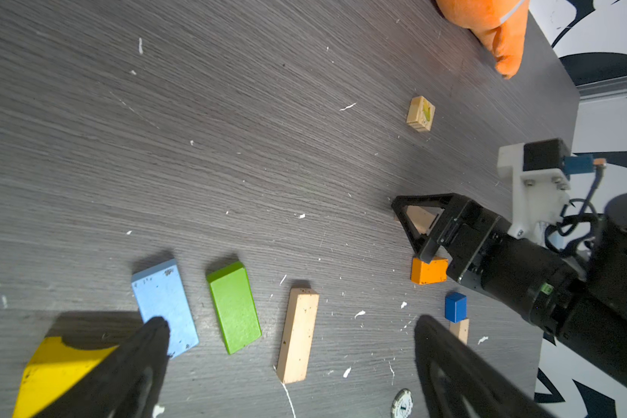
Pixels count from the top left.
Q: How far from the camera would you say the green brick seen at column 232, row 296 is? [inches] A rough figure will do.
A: Roughly 8 inches from the viewpoint.
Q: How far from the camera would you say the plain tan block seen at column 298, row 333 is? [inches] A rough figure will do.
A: Roughly 9 inches from the viewpoint.
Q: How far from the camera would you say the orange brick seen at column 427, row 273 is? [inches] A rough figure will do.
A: Roughly 13 inches from the viewpoint.
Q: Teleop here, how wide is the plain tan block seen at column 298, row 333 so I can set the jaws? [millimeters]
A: That'd be about 28 millimeters.
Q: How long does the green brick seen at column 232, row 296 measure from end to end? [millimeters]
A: Maybe 63 millimeters.
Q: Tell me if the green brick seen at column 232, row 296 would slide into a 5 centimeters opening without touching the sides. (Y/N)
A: Y.
